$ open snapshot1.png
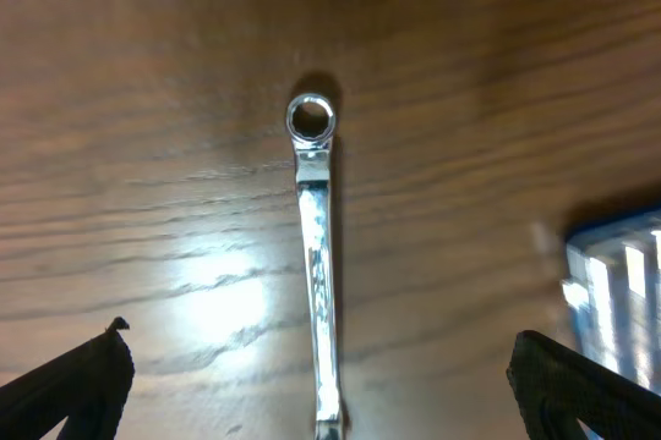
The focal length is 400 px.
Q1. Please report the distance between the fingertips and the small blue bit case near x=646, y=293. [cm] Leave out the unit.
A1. 12.7

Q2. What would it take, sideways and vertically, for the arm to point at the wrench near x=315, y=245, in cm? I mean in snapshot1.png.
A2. left: 0.1 / up: 0.4

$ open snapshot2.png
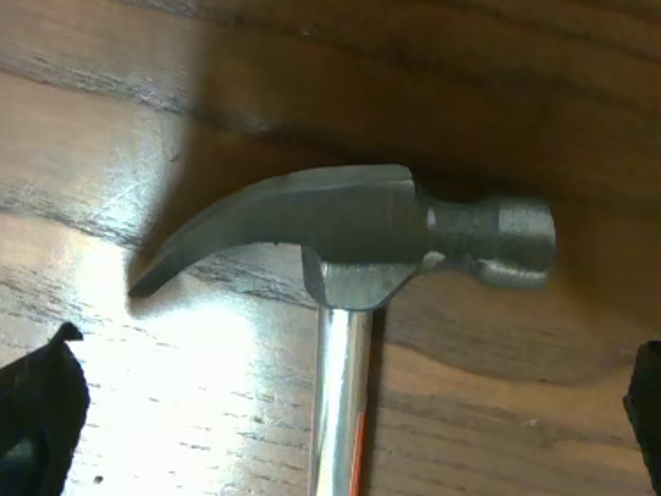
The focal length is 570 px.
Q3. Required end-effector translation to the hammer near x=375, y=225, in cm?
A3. right: 0.4 / up: 2.8 / forward: 0.6

